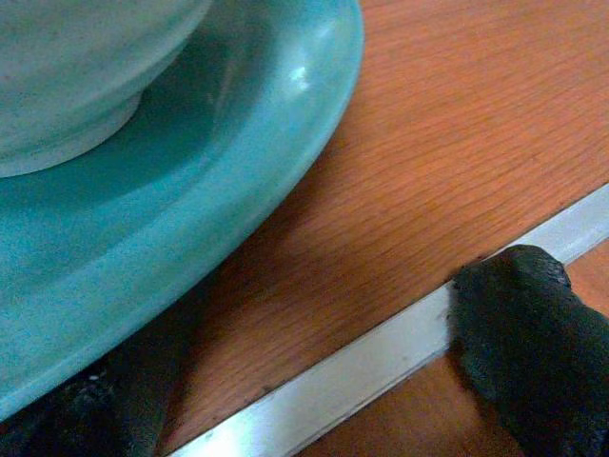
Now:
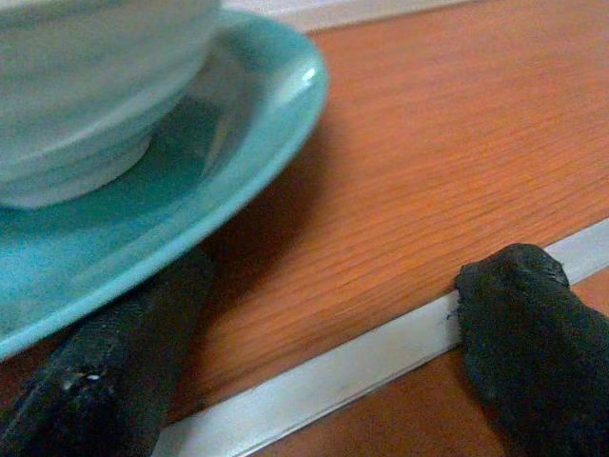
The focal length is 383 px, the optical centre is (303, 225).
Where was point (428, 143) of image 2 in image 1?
[444, 88]
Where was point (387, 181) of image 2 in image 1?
[408, 133]
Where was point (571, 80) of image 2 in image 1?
[581, 15]
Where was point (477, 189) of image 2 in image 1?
[498, 143]
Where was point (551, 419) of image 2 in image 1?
on the gripper
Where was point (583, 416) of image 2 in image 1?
on the gripper
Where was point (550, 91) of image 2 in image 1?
[561, 28]
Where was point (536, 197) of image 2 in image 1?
[555, 151]
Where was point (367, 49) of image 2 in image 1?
out of view
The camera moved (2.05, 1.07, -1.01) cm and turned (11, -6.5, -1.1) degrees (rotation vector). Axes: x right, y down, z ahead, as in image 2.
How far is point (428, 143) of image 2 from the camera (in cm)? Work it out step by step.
Match in image 1: (444, 88)
Lens distortion: small
Corrected for the turn = (444, 88) rotated by (-11, 6.5, 1.1) degrees = (489, 165)
Disparity in x = 489 − 428 = 61 px
Pixels from centre = 489 − 303 = 186 px
Depth = (focal length × move right − pixels from centre × move ahead) ÷ disparity = (383 × 2.05 − 186 × (-1.01)) ÷ 61 = (785.15 − (-187.86)) ÷ 61 = 973.01 ÷ 61 = 16.0 cm
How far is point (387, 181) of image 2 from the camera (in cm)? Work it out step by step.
Match in image 1: (408, 133)
Lens distortion: small
Corrected for the turn = (408, 133) rotated by (-11, 6.5, 1.1) degrees = (454, 209)
Disparity in x = 454 − 387 = 67 px
Pixels from centre = 454 − 303 = 151 px
Depth = (focal length × move right − pixels from centre × move ahead) ÷ disparity = (383 × 2.05 − 151 × (-1.01)) ÷ 67 = (785.15 − (-152.51)) ÷ 67 = 937.66 ÷ 67 = 14.0 cm
